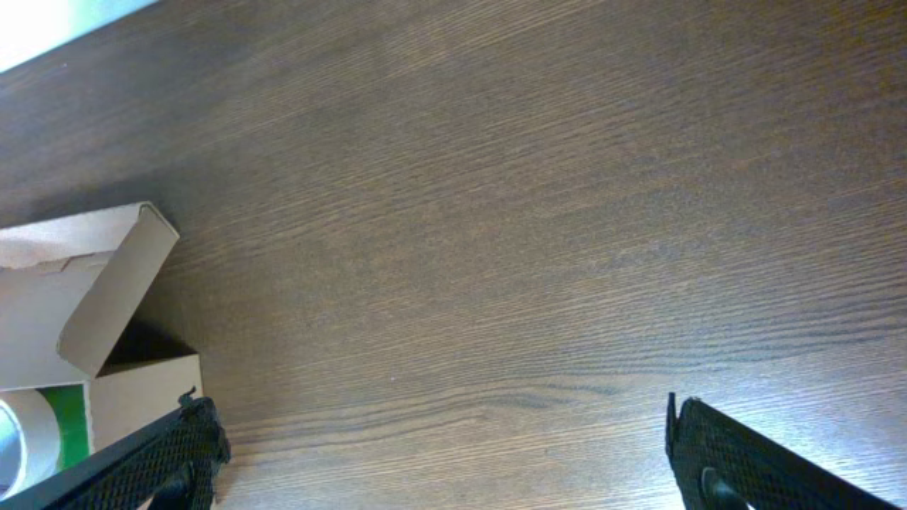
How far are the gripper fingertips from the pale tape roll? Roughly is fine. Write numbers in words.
Forty-two centimetres

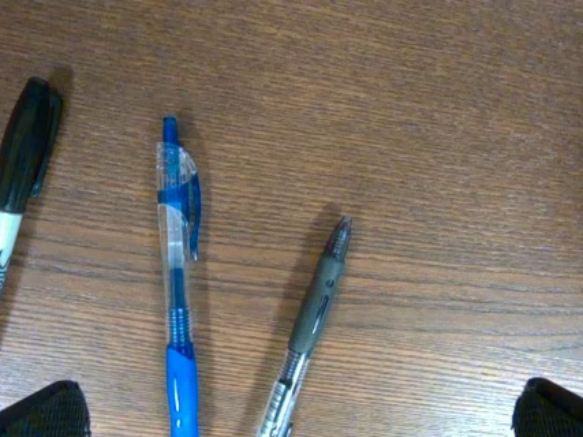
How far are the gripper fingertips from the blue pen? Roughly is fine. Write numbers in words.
Eleven centimetres

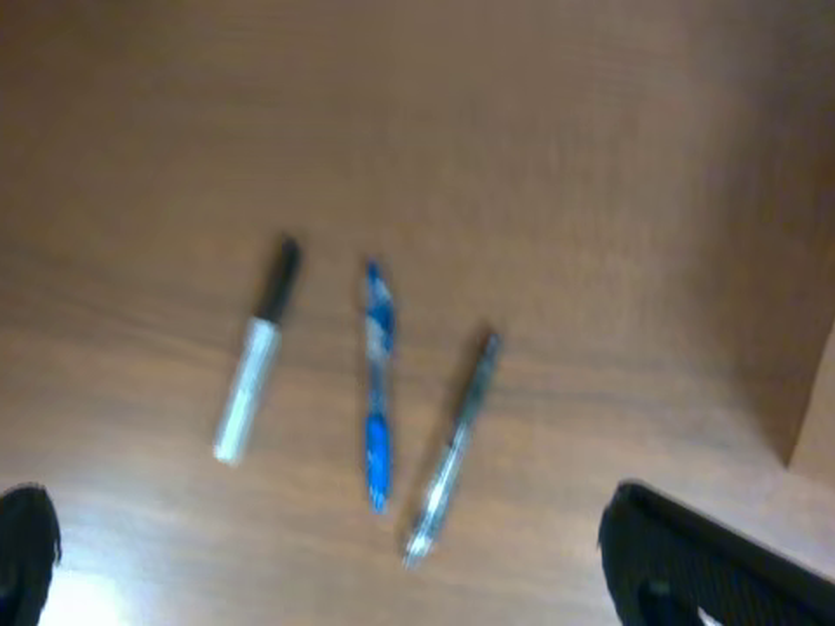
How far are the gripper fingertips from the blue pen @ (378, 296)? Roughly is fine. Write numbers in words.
Twenty-three centimetres

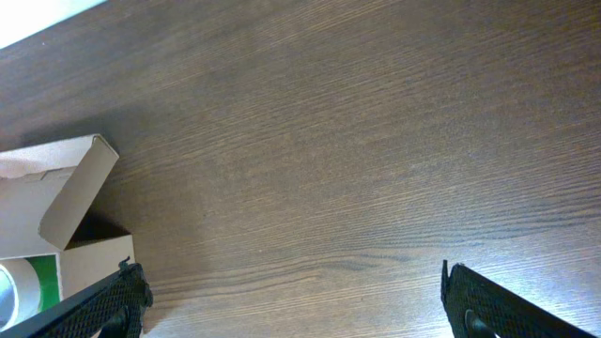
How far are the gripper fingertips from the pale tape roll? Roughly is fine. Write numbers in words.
Forty-two centimetres

